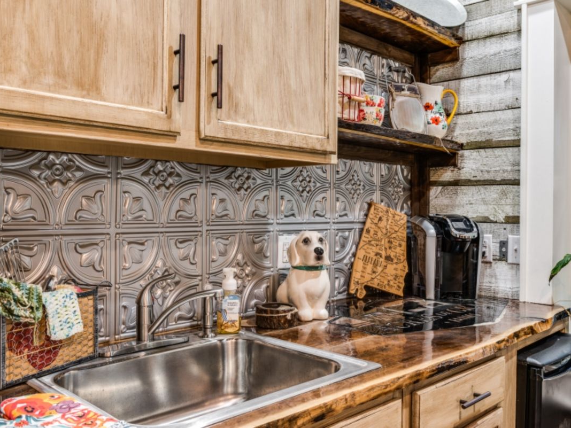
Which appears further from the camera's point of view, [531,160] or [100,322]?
[531,160]

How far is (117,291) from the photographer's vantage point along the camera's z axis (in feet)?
4.82

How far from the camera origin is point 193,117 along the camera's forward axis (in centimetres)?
123

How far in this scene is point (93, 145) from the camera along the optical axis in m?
1.28

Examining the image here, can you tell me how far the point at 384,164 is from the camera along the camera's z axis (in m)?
2.36

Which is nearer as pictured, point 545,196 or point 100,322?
point 100,322

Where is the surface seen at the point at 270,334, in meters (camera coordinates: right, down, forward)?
(-0.05, 0.36, 1.55)

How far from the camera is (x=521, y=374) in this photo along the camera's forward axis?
1692 millimetres

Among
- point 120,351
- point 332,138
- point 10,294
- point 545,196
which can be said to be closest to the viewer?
point 10,294

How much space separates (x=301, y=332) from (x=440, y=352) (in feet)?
1.37

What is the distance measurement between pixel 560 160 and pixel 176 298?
1676 mm

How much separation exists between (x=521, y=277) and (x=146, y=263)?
1.57 meters

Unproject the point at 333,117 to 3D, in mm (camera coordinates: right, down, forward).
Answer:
(147, -292, 1576)

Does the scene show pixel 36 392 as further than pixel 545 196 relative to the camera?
No

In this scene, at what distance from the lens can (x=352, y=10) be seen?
6.57 ft

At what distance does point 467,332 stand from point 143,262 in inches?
39.9

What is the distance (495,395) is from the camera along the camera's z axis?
5.15ft

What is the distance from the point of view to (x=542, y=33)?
217 cm

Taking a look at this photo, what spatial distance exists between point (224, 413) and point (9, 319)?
1.60 feet

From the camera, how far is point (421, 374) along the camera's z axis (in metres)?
1.25

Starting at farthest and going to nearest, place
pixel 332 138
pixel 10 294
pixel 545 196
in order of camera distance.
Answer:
pixel 545 196 > pixel 332 138 > pixel 10 294

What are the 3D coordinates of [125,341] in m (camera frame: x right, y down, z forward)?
(-0.46, 0.36, 1.48)

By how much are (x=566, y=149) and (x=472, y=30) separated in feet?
2.27
